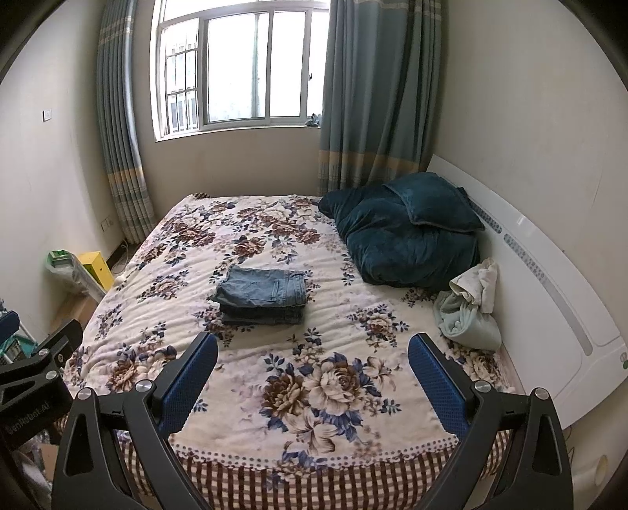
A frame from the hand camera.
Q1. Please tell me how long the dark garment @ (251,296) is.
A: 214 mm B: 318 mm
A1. B

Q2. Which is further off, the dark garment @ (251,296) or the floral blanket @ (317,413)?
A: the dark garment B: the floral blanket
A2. A

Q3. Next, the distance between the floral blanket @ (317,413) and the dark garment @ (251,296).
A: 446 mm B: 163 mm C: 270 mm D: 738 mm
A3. A

